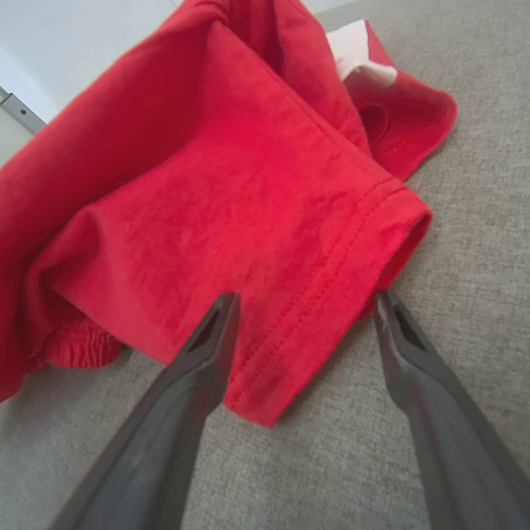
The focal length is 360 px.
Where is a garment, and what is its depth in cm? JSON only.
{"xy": [205, 182], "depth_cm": 11.2}
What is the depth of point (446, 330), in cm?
9.3
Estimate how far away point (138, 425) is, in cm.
6.4
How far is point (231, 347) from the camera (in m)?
0.090
